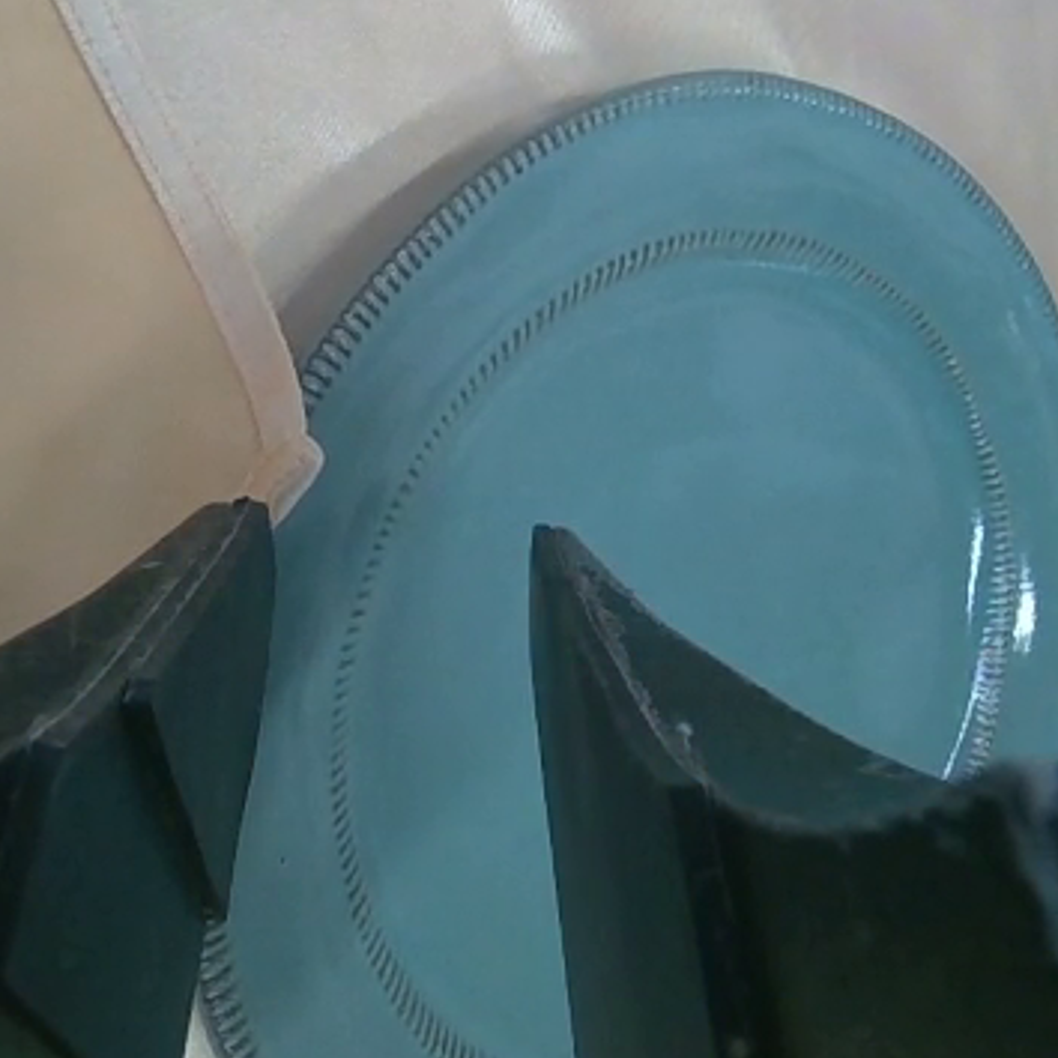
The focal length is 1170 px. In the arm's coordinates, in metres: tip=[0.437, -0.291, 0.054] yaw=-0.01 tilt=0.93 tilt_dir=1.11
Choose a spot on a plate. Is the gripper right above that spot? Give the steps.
Plate: pixel (724, 333)
Spot straight below the gripper: (327, 513)
Offset right in the image ≈ 0.083 m
Offset up in the image ≈ 0.026 m
Image right, in the arm's axes = (cos(yaw), sin(yaw)) = (cos(-0.01), sin(-0.01)) = (1.000, -0.010)
Image up, in the arm's axes = (-sin(yaw), cos(yaw)) = (0.010, 1.000)
Move = offset right × image right + offset up × image up = 0.083 × (1.000, -0.010) + 0.026 × (0.010, 1.000) = (0.083, 0.025) m
New position = tip + move = (0.437, -0.291) + (0.083, 0.025) = (0.520, -0.266) m
Distance to move = √(0.083² + 0.025²) = 0.087 m
Lined up (within 0.02 m)? 0.087 ≥ 0.02, so no
